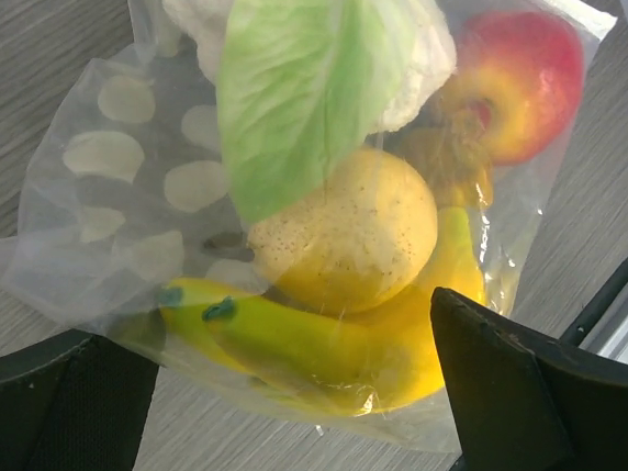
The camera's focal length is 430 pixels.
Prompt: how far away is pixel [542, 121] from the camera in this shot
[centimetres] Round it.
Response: 20 cm

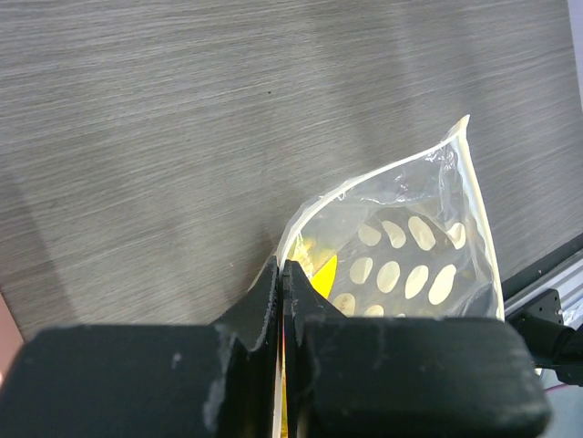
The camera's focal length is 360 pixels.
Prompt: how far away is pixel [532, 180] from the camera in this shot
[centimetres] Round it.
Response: 54 cm

